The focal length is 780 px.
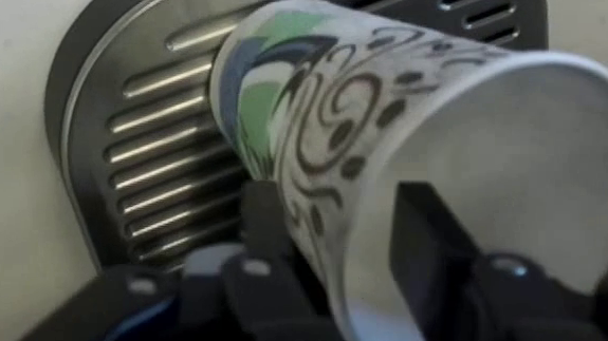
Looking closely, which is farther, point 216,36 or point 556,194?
point 216,36

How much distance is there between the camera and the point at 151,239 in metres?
0.284

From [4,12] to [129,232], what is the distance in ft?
0.300

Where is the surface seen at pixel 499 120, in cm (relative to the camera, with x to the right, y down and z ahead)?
(4.4, -1.1, 18.6)

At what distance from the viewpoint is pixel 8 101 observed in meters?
0.279

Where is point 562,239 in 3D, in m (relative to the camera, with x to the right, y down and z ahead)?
(0.064, 0.017, 0.209)

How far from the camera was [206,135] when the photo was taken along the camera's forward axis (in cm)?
27.7

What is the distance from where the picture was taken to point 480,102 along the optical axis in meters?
0.181

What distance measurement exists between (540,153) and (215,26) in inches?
4.61

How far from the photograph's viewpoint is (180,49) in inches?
10.17

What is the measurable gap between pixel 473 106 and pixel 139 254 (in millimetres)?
151

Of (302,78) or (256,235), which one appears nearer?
(256,235)

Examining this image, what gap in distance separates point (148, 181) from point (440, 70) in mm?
131

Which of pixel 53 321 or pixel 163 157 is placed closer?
pixel 53 321

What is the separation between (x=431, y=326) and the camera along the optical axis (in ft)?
0.492

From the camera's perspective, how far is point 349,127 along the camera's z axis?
18.0cm

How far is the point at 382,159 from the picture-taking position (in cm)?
16.7

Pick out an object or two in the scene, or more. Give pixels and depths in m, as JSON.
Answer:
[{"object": "cup", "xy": [348, 101], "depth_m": 0.186}]
